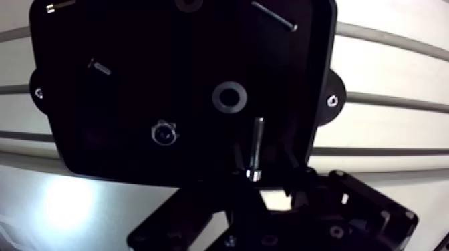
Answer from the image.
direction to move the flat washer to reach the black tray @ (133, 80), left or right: left
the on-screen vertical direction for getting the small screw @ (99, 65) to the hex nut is down
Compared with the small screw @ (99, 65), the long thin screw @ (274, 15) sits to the right in the photo.
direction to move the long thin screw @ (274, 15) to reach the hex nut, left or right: left
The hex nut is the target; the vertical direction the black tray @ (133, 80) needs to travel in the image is down.
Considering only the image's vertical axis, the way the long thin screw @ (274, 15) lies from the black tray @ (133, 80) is up.
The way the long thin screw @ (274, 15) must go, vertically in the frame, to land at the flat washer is down.
